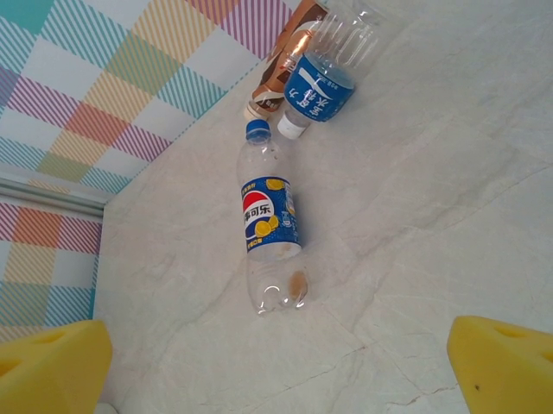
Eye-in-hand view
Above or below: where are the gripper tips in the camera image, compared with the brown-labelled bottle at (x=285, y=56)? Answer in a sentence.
The gripper tips appear below the brown-labelled bottle at (x=285, y=56) in the camera image.
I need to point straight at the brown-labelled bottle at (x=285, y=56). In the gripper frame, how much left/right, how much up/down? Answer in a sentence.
The in-plane displacement from the gripper axis to the brown-labelled bottle at (x=285, y=56) amounts to 1.2 centimeters right and 5.7 centimeters up.
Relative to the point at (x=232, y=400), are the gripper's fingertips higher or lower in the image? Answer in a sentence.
In the image, the gripper's fingertips appear higher than the point at (x=232, y=400).
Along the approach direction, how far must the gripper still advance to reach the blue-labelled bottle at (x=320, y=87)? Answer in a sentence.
Along the tool axis, the blue-labelled bottle at (x=320, y=87) sits beyond the tool tip by 29.8 centimeters.
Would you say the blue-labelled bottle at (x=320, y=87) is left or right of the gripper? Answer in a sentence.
The lateral correction needed for the blue-labelled bottle at (x=320, y=87) is to the right.
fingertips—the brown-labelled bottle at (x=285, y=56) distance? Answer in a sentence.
Measured from the fingertips, the brown-labelled bottle at (x=285, y=56) is 36.8 centimeters away.
